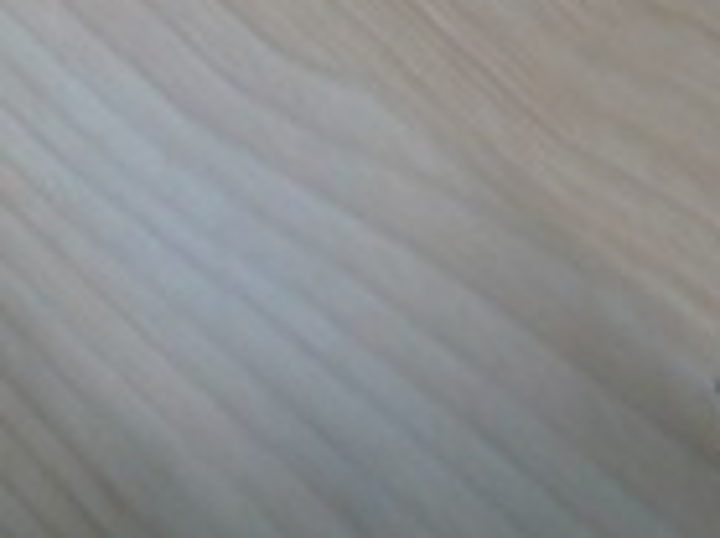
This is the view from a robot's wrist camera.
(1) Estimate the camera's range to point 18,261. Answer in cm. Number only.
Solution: 14.5
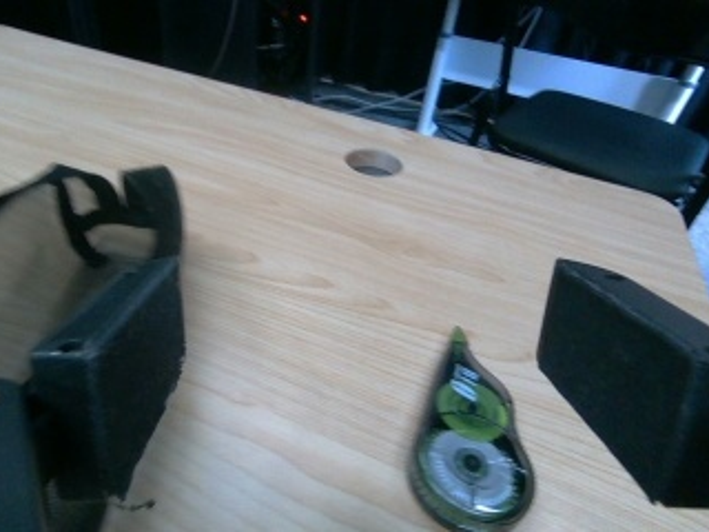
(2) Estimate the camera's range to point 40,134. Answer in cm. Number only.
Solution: 37.9
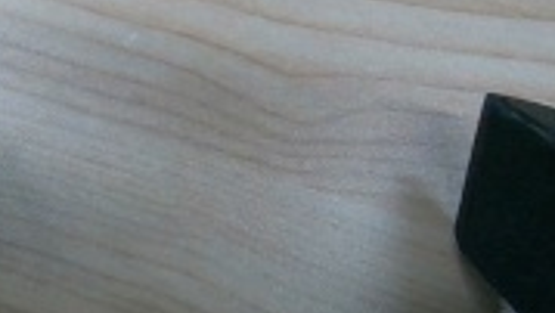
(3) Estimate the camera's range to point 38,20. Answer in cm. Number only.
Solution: 11.2
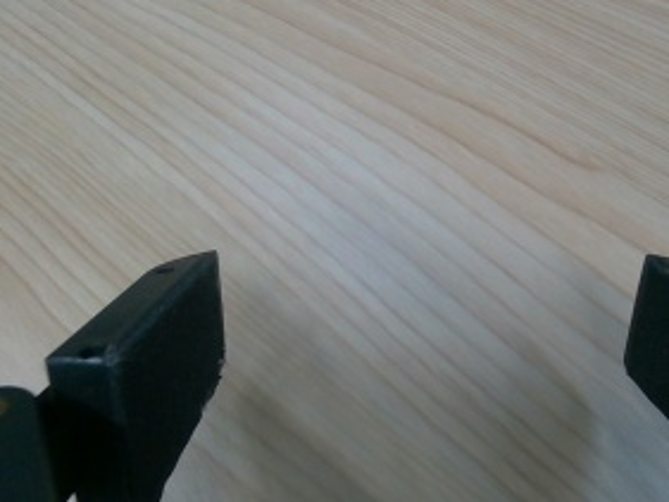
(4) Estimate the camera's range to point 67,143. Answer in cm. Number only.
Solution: 14.8
